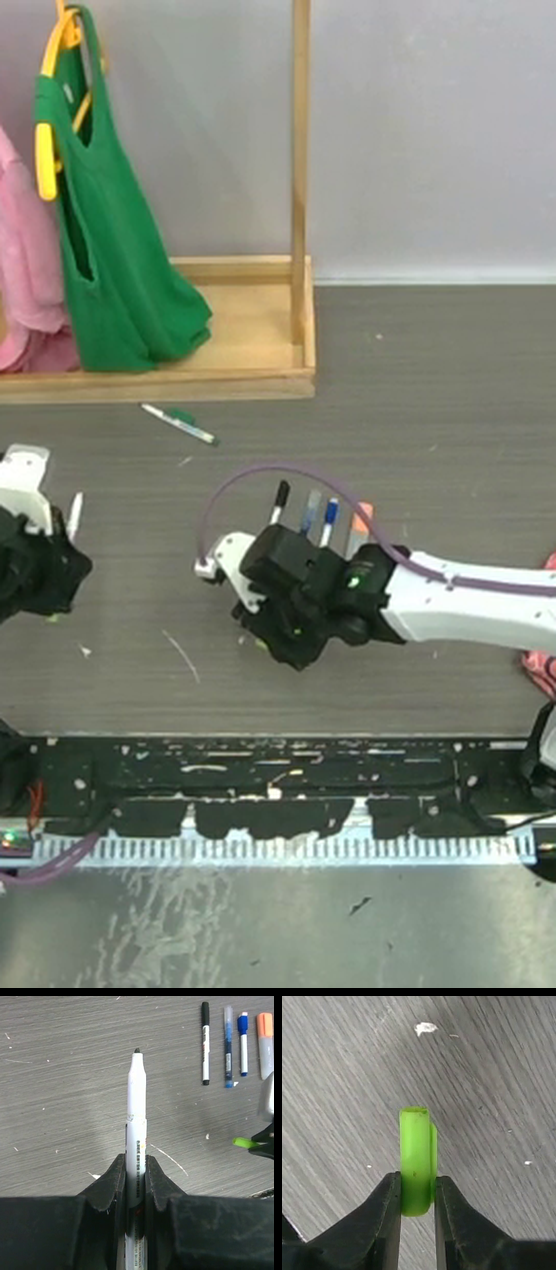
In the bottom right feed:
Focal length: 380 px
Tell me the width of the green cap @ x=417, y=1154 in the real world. 1.3cm
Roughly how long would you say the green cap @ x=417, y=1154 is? 4.1cm
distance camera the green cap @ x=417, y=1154 13.6cm
